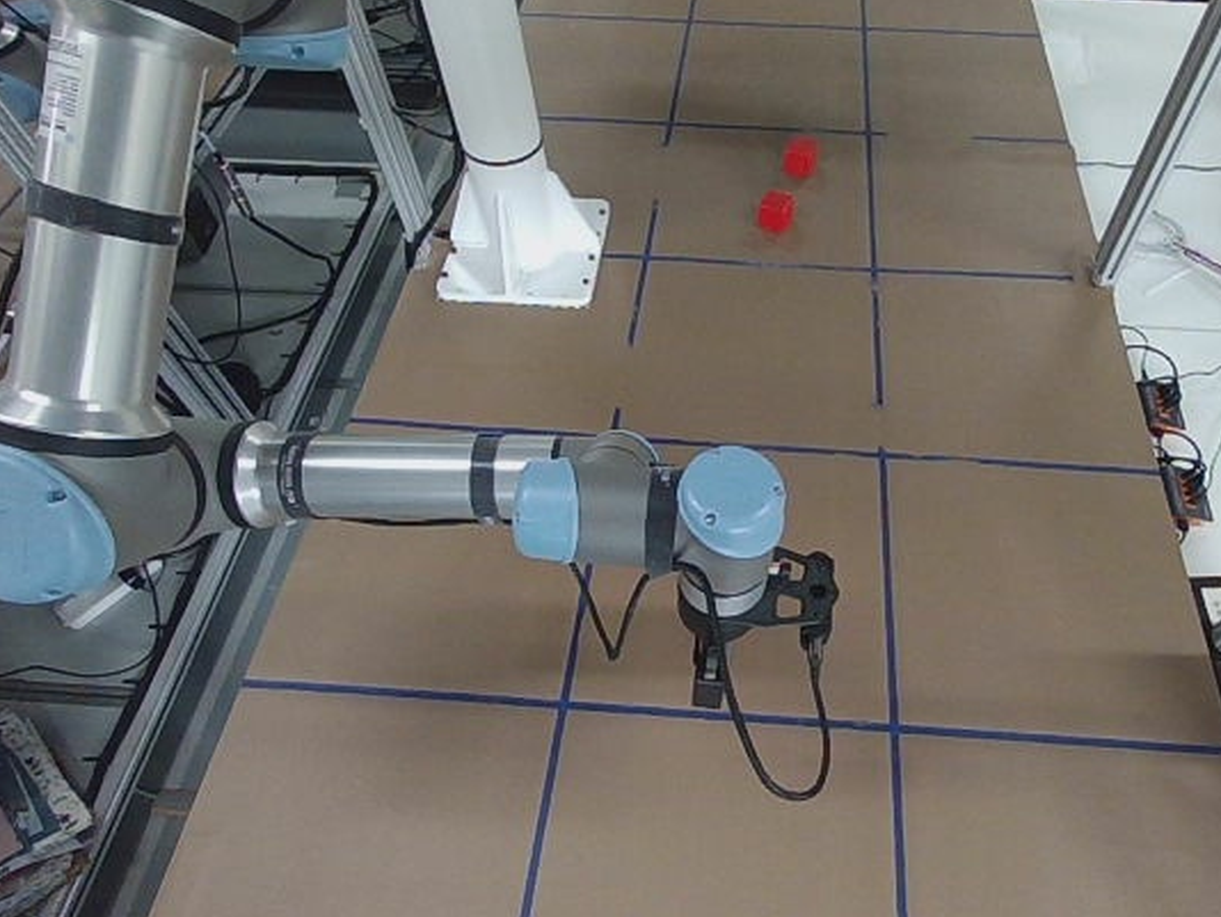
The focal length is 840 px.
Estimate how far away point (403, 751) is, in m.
0.993
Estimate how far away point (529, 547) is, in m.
0.607
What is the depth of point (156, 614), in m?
1.878
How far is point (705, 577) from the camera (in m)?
0.636
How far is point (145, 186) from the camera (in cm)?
56.0
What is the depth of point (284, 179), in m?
2.785
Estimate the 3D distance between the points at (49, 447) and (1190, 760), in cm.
113.4
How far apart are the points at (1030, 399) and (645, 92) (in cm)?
104.8
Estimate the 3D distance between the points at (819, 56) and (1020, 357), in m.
0.940
